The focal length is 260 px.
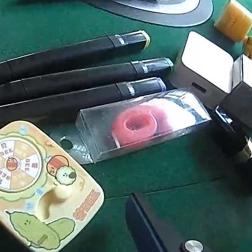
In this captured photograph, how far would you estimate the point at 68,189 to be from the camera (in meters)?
0.11

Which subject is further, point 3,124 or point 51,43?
point 51,43

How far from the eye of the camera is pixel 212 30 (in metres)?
0.26

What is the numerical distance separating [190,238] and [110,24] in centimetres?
17.4

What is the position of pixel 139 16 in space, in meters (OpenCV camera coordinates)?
(0.017, -0.100, 0.226)

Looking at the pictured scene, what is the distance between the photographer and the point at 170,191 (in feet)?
0.50

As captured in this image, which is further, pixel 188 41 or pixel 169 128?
pixel 188 41

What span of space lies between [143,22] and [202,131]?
0.367 feet

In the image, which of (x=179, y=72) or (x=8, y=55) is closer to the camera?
(x=8, y=55)

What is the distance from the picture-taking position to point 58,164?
0.12m

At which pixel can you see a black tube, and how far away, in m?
[247,153], 0.167 m

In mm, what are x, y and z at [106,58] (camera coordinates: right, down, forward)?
(-13, -48, 181)

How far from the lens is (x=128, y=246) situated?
0.13 metres

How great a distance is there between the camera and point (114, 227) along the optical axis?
13.1 centimetres

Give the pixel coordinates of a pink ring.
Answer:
(139,124)

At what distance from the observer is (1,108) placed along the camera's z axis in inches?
5.03

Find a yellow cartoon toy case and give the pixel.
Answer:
(34, 183)

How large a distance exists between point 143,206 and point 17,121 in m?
0.07

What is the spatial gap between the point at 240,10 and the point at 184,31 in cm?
7.1

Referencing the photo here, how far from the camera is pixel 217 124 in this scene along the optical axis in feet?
0.59
